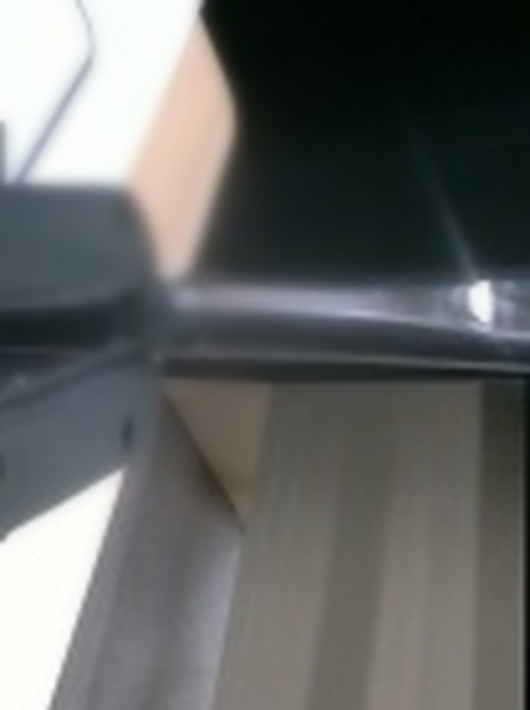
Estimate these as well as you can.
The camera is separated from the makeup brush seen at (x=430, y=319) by 0.3 ft.
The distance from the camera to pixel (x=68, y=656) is 5.3 ft.
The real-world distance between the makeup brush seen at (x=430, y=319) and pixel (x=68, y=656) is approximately 5.3 ft.
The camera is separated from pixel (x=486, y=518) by 5.1 ft.
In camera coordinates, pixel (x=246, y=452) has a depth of 6.8 ft.
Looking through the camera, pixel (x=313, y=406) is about 5.8 ft away.
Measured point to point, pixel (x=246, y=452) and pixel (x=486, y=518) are 2.0 ft apart.
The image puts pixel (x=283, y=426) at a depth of 5.8 ft.
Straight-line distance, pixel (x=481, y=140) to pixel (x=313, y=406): 1.8 ft.
